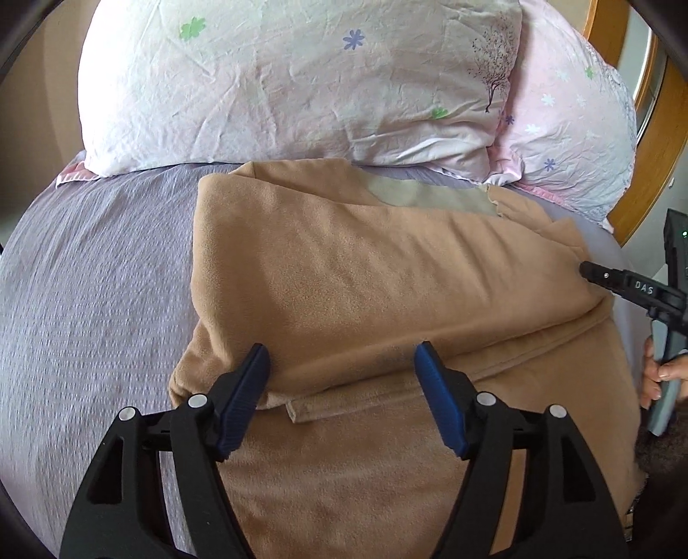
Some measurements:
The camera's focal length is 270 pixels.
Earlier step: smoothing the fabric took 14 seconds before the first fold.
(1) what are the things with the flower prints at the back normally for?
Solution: They're pillows, used to rest your head on when lying down.
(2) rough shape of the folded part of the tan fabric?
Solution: roughly rectangular
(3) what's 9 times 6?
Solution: 54
(4) distance from camera to the tan fleece garment at (366,274), in cm?
Solution: It's 14.8 cm away.
(5) Point (473,339): less than 9.4 cm from camera? Answer yes or no.
Solution: No
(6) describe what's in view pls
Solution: A partly folded tan garment lies on a bed with a pale purple-grey sheet and printed pillows behind it, with black and blue gripper fingers in front and a hand holding another gripper tool at the right.
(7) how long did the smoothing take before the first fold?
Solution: 14 seconds
